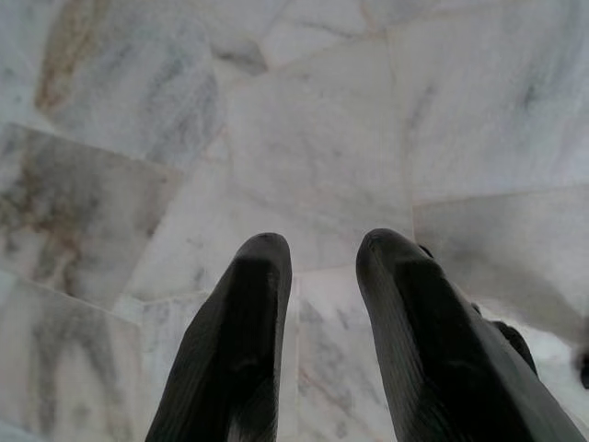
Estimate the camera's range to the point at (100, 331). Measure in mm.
830 mm
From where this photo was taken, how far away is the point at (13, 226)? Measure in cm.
87 cm
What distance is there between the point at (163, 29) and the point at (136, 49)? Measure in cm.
7 cm
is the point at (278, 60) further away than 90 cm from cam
no
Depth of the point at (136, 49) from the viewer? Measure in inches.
32 in
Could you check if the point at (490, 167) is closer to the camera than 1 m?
yes
